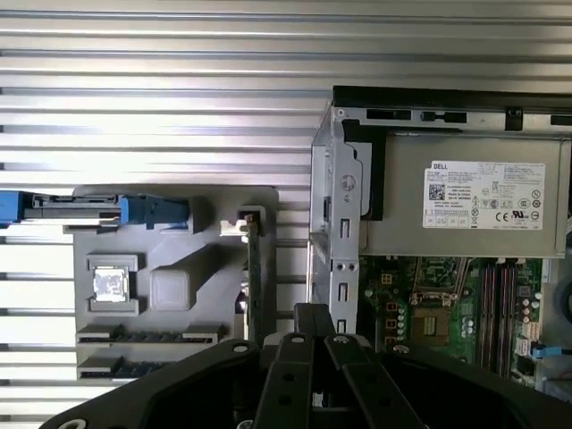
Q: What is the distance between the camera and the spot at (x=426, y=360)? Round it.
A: 10 centimeters
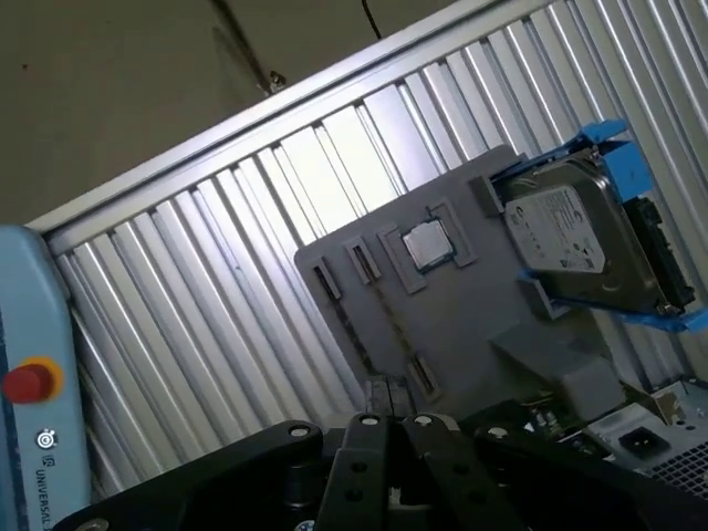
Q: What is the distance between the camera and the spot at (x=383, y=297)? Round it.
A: 37 centimeters
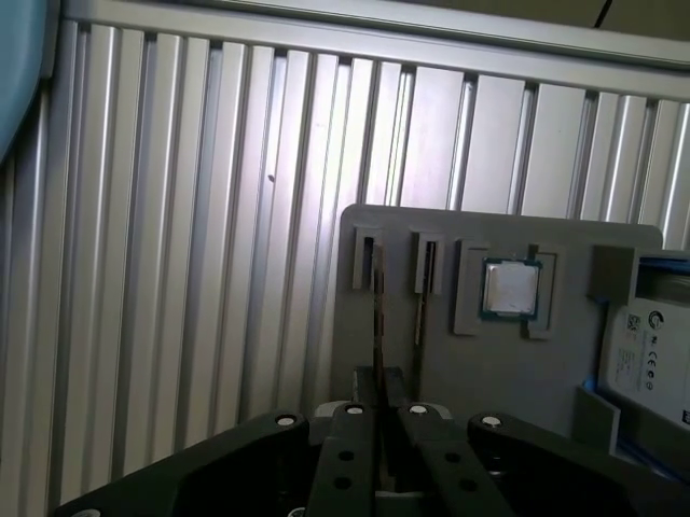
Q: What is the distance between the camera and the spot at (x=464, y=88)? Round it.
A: 26 centimeters
